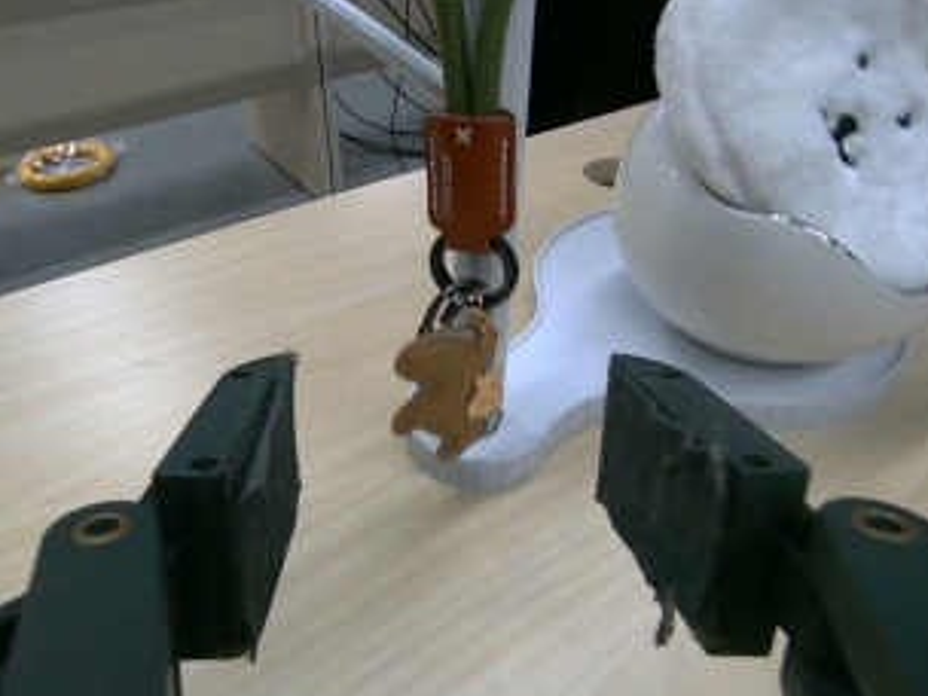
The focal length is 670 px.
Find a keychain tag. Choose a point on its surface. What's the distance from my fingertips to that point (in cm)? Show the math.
Where the fingertips would meet: at (456, 401), depth ~ 11.4 cm
Keychain tag: at (468, 138), depth ~ 17.4 cm
Ahead = object depth - fingertip depth = 17.4 - 11.4 = 6.0 cm
Right of the fingertips ~ 0.8 cm
Down from the fingertips ~ -6.5 cm
Straight-line distance = sqrt(ahead**2 + right**2 + down**2) = sqrt(6.0**2 + 0.8**2 + (-6.5)**2) = 8.9 cm
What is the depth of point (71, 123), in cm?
127.9
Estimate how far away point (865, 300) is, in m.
0.217
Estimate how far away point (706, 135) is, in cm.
21.6
